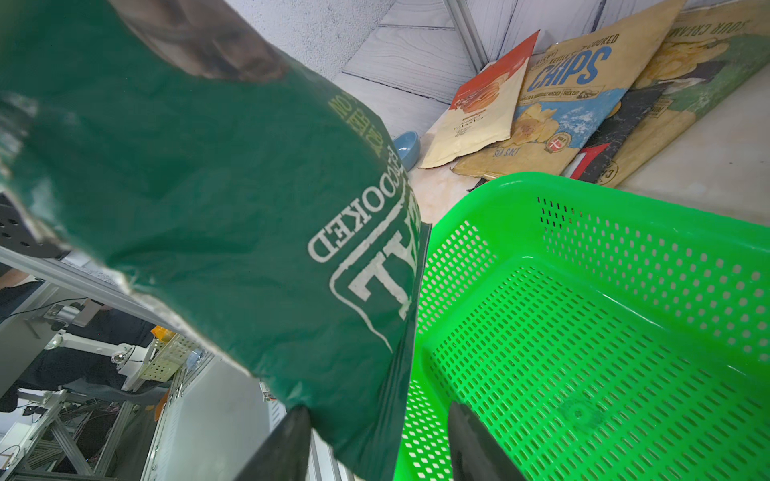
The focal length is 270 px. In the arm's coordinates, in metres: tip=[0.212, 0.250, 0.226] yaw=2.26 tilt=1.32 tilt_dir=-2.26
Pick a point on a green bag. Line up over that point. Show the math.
Green bag: at (207, 167)
Where the gripper would land: (381, 410)
Gap right in the image ≈ -0.003 m
Gap up in the image ≈ 0.041 m
Image right, in the arm's axes = (cos(yaw), sin(yaw)) = (cos(2.26), sin(2.26)) = (-0.636, 0.772)
Image up, in the arm's axes = (-sin(yaw), cos(yaw)) = (-0.772, -0.636)
Move = gap right × image right + gap up × image up = -0.003 × (-0.636, 0.772) + 0.041 × (-0.772, -0.636) = (-0.030, -0.028) m
Goal = tip + move = (0.212, 0.250) + (-0.030, -0.028) = (0.182, 0.222) m
Distance to move = √((-0.030)² + (-0.028)²) = 0.041 m
Lined up before moving (within 0.02 m)? 0.041 ≥ 0.02, so no
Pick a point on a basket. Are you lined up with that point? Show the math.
Basket: at (592, 319)
Where the gripper would land: (381, 410)
Gap right in the image ≈ 0.090 m
Gap up in the image ≈ 0.109 m
Image right, in the arm's axes = (cos(yaw), sin(yaw)) = (cos(2.26), sin(2.26)) = (-0.636, 0.772)
Image up, in the arm's axes = (-sin(yaw), cos(yaw)) = (-0.772, -0.636)
Move = gap right × image right + gap up × image up = 0.090 × (-0.636, 0.772) + 0.109 × (-0.772, -0.636) = (-0.141, 0.000) m
Goal = tip + move = (0.212, 0.250) + (-0.141, 0.000) = (0.071, 0.250) m
Distance to move = √((-0.141)² + 0.000²) = 0.141 m
Lined up (within 0.02 m)? 0.141 ≥ 0.02, so no
